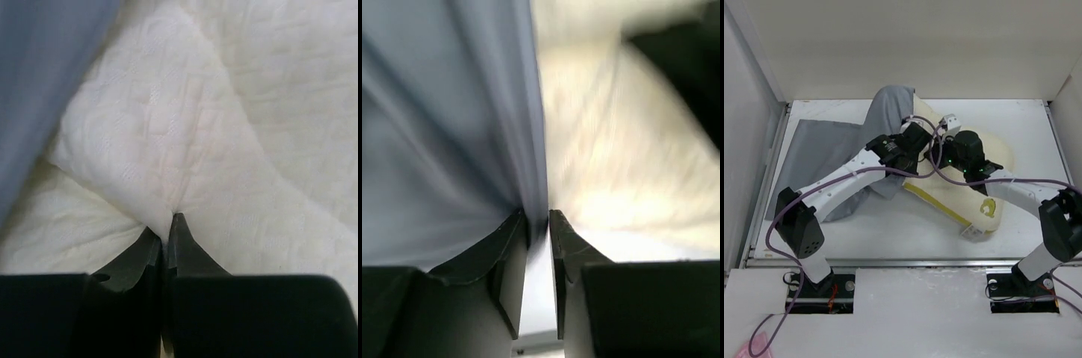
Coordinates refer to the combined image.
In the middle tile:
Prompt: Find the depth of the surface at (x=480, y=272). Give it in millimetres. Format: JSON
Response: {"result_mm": 71}

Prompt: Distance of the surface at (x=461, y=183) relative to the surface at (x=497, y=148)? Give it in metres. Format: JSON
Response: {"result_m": 0.03}

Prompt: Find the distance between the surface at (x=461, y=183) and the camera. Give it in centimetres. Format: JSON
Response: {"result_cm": 19}

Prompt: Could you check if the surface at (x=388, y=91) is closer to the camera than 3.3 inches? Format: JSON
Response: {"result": false}

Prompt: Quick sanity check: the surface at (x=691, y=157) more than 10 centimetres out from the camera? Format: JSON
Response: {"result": true}

